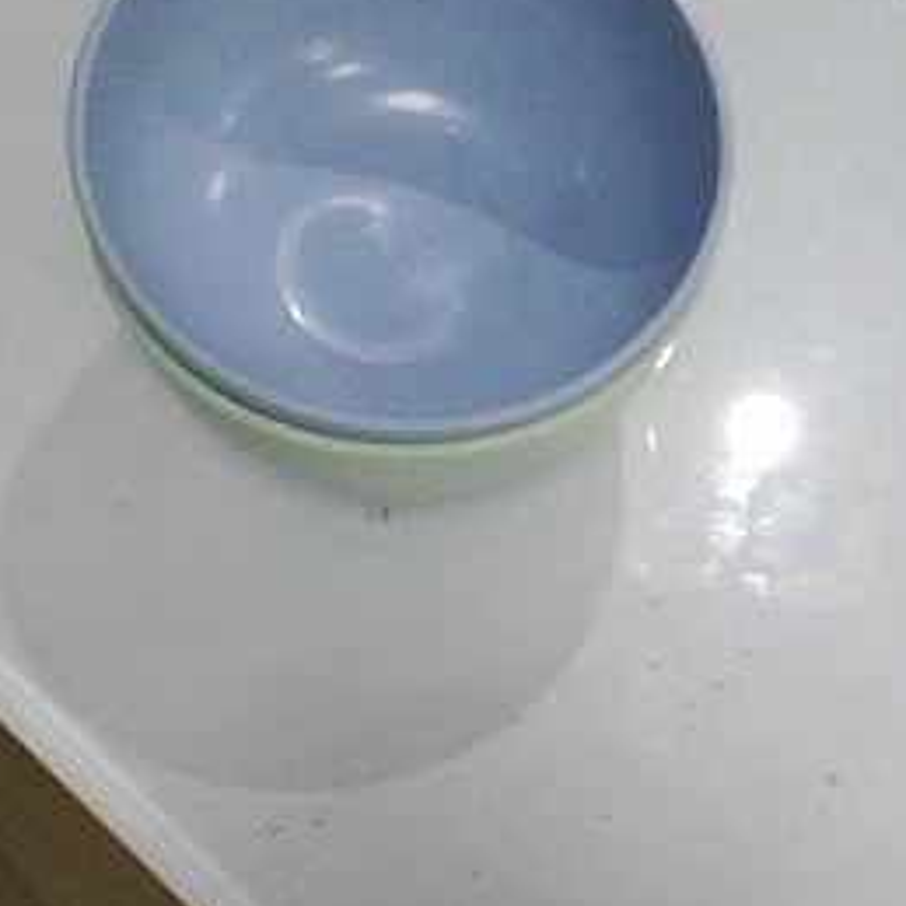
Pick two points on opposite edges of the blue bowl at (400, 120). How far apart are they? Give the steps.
Actual size: about 13.4 cm
Edges: (71, 150), (722, 150)
Apparent size = 722 - 71 = 651 px
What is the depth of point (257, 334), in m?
0.40
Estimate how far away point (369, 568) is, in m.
0.39
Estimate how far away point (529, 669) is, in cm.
38.1
